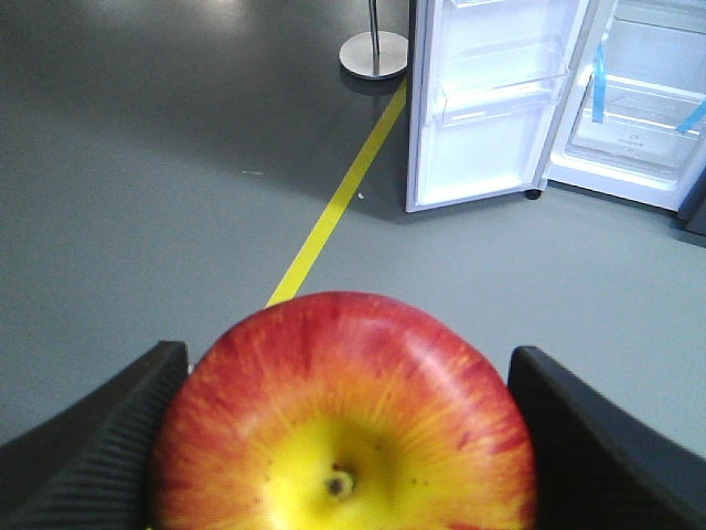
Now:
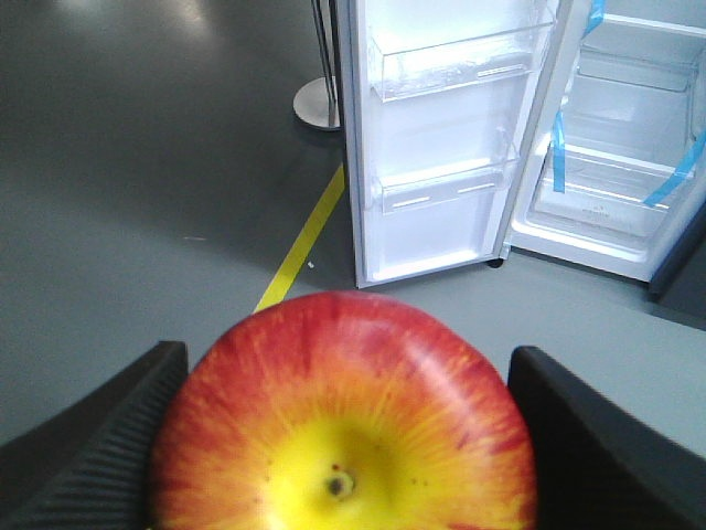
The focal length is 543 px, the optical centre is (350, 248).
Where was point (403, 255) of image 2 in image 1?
[451, 180]
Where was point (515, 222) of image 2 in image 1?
[554, 154]
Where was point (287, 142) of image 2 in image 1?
[333, 90]
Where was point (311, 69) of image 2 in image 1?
[353, 25]
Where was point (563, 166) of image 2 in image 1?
[602, 95]
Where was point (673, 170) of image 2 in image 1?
[704, 97]
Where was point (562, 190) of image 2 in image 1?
[600, 120]
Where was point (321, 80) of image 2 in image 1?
[366, 34]
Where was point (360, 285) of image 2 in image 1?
[409, 209]
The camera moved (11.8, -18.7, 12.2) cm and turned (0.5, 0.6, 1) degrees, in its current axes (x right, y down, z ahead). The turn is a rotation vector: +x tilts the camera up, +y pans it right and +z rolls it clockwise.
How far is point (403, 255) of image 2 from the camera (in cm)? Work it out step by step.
Match in image 1: (451, 180)
Lens distortion: small
With the camera's turn undone = (451, 180) rotated by (-0.5, -0.6, -1) degrees = (444, 183)
Shift in y = 183 − 255 = -72 px
Pixels from centre = 183 − 248 = -65 px
Depth = (focal length × move down − pixels from centre × move ahead) ÷ shift = (543 × (-18.7) − (-65) × 12.2) ÷ (-72) = (-10154.1 − (-793)) ÷ (-72) = -9361.1 ÷ (-72) = 130.0 cm
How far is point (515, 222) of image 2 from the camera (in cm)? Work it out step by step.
Match in image 1: (554, 154)
Lens distortion: small
With the camera's turn undone = (554, 154) rotated by (-0.5, -0.6, -1) degrees = (546, 156)
Shift in y = 156 − 222 = -66 px
Pixels from centre = 156 − 248 = -92 px
Depth = (focal length × move down − pixels from centre × move ahead) ÷ shift = (543 × (-18.7) − (-92) × 12.2) ÷ (-66) = (-10154.1 − (-1122.4)) ÷ (-66) = -9031.7 ÷ (-66) = 136.8 cm
